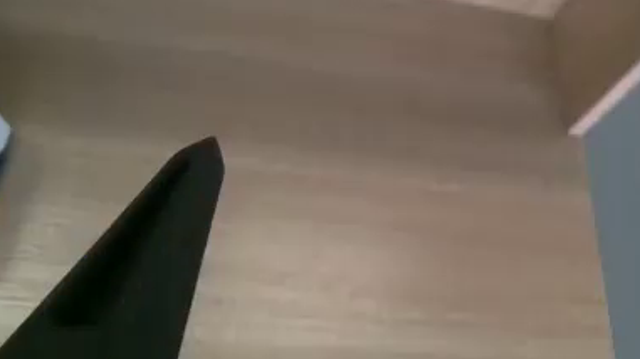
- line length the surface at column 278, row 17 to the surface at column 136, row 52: 12.9 centimetres.
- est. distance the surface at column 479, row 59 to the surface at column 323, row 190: 22.3 centimetres.
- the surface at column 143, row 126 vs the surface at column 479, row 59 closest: The surface at column 143, row 126.
